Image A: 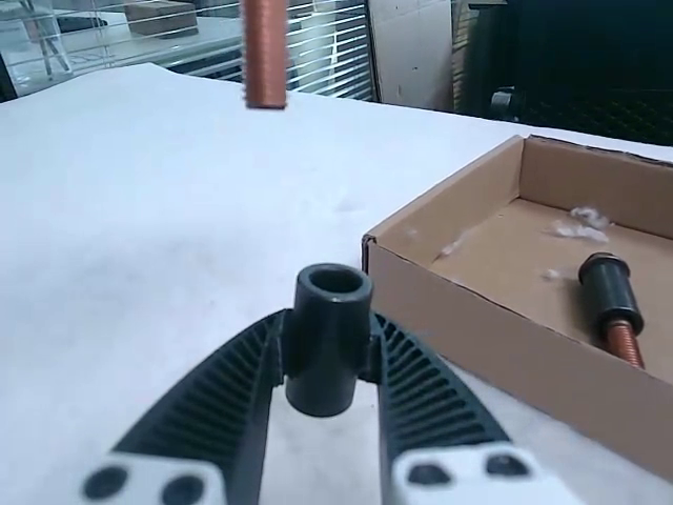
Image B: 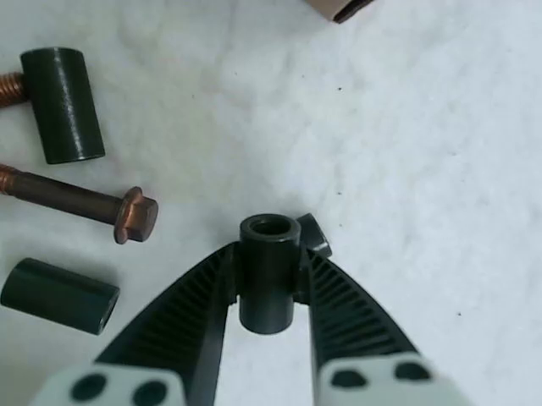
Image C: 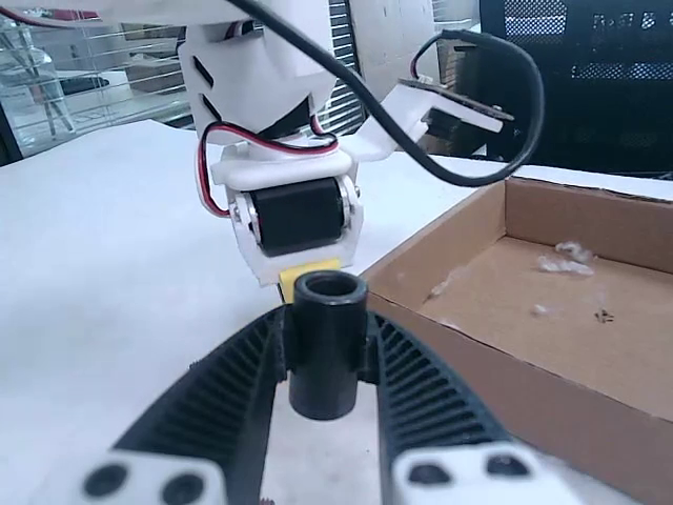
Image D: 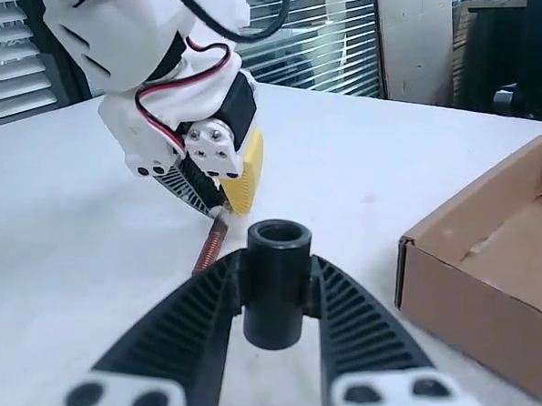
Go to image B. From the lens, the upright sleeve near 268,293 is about 4.8 in away.
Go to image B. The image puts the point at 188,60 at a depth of 5.2 in.
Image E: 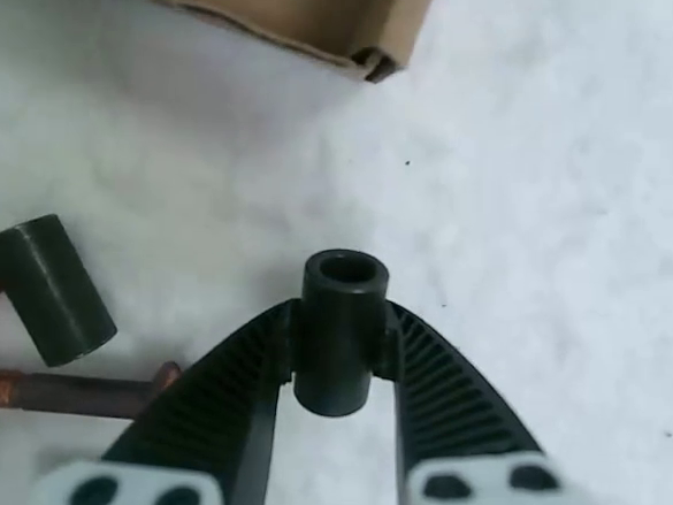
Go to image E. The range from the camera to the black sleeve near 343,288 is 4.3 in.
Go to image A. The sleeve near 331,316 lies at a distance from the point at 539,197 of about 9.3 in.
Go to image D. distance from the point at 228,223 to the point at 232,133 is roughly 3.7 in
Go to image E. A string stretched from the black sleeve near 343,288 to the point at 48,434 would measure 3.9 in.
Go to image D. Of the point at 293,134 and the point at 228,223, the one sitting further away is the point at 293,134.
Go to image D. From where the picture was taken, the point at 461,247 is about 8.6 in away.
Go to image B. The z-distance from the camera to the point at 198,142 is 5.4 in.
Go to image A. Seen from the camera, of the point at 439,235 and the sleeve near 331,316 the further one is the point at 439,235.
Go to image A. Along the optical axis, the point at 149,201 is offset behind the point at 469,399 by 9.0 in.
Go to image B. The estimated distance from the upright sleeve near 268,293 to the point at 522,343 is 4.9 in.
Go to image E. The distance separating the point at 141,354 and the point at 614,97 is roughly 5.4 in.
